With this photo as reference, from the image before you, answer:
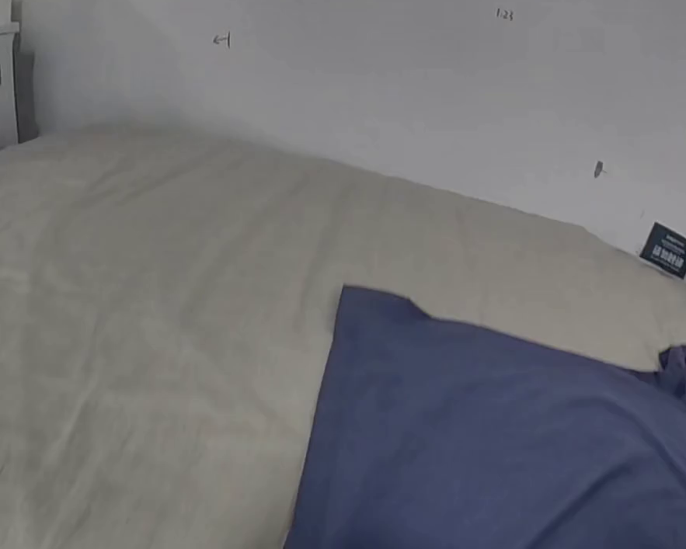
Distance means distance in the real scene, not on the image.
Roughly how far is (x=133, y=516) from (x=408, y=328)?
31.2 centimetres

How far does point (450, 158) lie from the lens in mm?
1086

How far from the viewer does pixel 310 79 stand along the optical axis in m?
1.054

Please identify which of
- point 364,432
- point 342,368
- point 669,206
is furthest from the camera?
point 669,206

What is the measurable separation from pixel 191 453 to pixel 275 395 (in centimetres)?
8.5

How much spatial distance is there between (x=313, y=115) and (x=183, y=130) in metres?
0.340

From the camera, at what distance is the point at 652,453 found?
36.2cm

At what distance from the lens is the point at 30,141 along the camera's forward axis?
36.18 inches

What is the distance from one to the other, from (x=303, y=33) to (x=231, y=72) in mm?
207

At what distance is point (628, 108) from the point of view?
3.087 ft

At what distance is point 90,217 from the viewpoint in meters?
0.553

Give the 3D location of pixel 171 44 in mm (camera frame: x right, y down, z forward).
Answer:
(-425, -641, 1044)

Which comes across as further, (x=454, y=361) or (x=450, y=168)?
(x=450, y=168)

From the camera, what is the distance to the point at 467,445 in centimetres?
32.6

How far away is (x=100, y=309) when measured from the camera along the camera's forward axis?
382 mm

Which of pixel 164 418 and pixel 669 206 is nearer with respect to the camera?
pixel 164 418

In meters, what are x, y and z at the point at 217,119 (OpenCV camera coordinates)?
(-0.317, -0.426, 1.123)

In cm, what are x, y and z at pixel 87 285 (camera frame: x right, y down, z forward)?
(-26.3, -0.2, 41.2)

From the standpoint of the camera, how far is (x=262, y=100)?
1.089 metres

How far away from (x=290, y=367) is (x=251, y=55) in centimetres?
95.2

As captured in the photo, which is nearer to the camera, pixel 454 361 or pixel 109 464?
pixel 109 464

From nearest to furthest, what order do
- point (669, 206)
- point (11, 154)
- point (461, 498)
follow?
point (461, 498) → point (11, 154) → point (669, 206)

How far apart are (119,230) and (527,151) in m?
0.937
